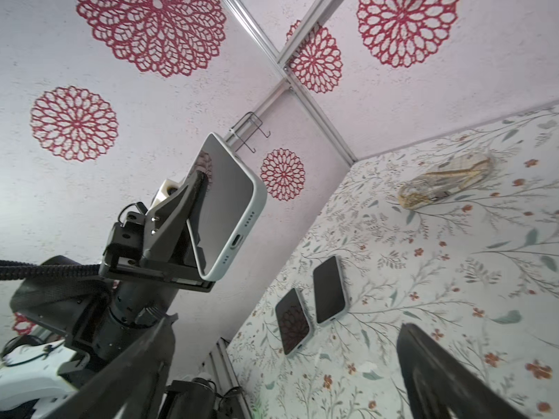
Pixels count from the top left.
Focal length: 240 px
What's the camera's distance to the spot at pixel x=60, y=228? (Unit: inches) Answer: 22.5 in.
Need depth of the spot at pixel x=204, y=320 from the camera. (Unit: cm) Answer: 70.0 cm.
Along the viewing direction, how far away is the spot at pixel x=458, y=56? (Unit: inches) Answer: 18.5 in.
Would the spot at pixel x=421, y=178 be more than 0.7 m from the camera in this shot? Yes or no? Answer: No.
